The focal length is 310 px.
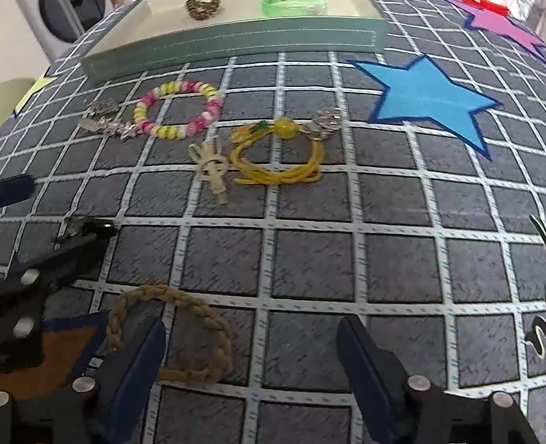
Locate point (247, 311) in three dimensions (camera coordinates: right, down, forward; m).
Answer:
(-0.011, 0.038, 0.131)

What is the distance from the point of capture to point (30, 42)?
0.703m

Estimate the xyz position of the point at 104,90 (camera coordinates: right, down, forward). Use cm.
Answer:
(-15.8, -12.9, 25.1)

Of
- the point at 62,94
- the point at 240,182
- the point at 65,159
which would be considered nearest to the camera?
the point at 240,182

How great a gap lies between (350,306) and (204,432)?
81 mm

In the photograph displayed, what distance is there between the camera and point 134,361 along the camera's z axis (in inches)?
3.09

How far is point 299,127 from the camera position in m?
0.182

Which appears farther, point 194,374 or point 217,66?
point 217,66

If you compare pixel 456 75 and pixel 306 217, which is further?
pixel 456 75

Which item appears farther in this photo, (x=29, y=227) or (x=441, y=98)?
(x=441, y=98)

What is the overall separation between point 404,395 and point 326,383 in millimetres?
49

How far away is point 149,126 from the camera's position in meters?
0.194

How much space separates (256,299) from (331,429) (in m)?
0.064

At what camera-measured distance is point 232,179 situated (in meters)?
0.172

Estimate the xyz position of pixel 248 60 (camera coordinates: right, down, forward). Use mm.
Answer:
(-19, -140, 245)

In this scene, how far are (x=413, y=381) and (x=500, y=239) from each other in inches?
4.51

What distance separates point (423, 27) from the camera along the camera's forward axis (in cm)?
28.0

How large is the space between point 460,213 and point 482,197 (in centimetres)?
2.4

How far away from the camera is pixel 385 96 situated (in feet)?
0.671

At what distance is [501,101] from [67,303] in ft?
1.139

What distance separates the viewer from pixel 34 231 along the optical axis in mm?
166

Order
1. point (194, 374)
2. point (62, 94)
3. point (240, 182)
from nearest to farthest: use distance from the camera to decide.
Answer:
point (194, 374) < point (240, 182) < point (62, 94)

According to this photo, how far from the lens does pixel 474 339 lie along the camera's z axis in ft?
0.374
